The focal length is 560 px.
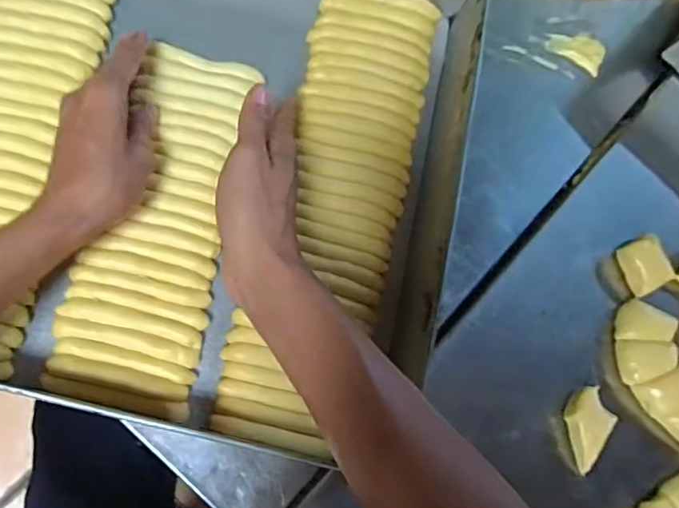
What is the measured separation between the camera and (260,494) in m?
0.400

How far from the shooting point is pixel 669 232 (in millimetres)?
546

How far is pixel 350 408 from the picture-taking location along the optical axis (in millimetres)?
298

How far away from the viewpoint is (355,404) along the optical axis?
296mm

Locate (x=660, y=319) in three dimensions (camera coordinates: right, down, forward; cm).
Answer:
(25.2, 5.9, 50.7)

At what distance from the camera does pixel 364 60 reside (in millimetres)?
502

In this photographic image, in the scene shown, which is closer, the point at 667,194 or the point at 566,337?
the point at 566,337

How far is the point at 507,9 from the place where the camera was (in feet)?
1.878

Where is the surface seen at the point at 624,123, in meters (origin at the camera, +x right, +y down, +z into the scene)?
(0.243, -0.109, 0.576)

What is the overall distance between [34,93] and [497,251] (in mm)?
399

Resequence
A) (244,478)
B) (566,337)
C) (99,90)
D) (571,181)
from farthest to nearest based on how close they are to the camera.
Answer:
1. (571,181)
2. (566,337)
3. (244,478)
4. (99,90)

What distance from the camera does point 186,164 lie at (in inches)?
17.06

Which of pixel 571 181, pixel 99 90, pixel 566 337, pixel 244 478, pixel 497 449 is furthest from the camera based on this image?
pixel 571 181

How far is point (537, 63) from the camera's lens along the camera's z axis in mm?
562

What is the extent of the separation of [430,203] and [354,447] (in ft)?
0.751

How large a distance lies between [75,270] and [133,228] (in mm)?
53

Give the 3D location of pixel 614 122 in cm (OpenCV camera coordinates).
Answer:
(23.6, -11.1, 58.0)

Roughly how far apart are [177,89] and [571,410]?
1.329 feet

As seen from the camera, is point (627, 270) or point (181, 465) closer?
point (181, 465)

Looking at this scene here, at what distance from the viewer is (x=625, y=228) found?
0.543 metres

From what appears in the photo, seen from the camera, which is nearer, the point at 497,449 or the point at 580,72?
the point at 497,449

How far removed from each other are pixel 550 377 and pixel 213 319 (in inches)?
10.93
